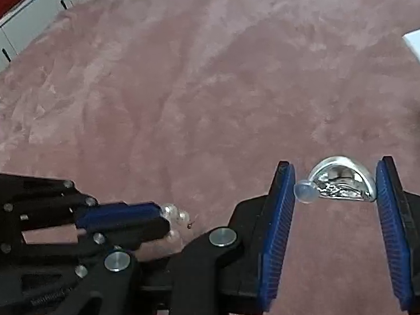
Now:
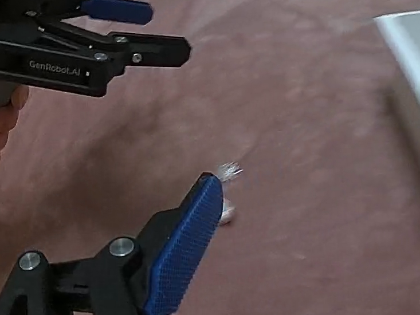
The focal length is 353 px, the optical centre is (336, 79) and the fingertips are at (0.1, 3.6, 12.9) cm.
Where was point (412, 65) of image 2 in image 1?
out of view
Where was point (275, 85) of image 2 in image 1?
[296, 128]
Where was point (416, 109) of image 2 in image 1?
out of view
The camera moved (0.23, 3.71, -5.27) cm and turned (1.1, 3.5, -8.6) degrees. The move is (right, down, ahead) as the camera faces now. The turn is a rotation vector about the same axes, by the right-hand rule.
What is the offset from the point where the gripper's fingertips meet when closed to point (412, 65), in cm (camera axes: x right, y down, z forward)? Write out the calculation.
Match in image 1: out of view, so can't triangulate
Depth ≈ 26.7 cm
Right of the camera = (x - centre x) × depth / focal length = (412 - 336) × 26.7 / 353 = 5.7 cm
Down from the camera = (y - centre y) × depth / focal length = (65 - 79) × 26.7 / 353 = -1.1 cm
From the fingertips = (right, down, depth) - fingertips = (5.7, -1.1, 26.7) - (0.1, 3.6, 12.9) = (5.6, -4.7, 13.8) cm
Would the fingertips close on that exact spot? no
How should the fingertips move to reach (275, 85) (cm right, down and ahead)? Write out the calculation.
Match in image 1: (296, 128)
Lens distortion: small
Corrected for the turn = (296, 128) rotated by (-1.1, -3.5, 8.6) degrees = (266, 127)
Disparity in y = 127 - 85 = 42 px
Pixels from centre = 127 - 79 = 48 px
Depth = (focal length × move down - pixels from centre × move ahead) / disparity = (353 × 3.71 - 48 × (-5.27)) / 42 = (1309.63 - (-252.96)) / 42 = 1562.59 / 42 = 37.2 cm
Right of the camera = (x - centre x) × depth / focal length = (275 - 336) × 37.2 / 353 = -6.4 cm
Down from the camera = (y - centre y) × depth / focal length = (85 - 79) × 37.2 / 353 = 0.6 cm
From the fingertips = (right, down, depth) - fingertips = (-6.4, 0.6, 37.2) - (0.1, 3.6, 12.9) = (-6.5, -3.0, 24.3) cm
Would the fingertips close on that exact spot? no
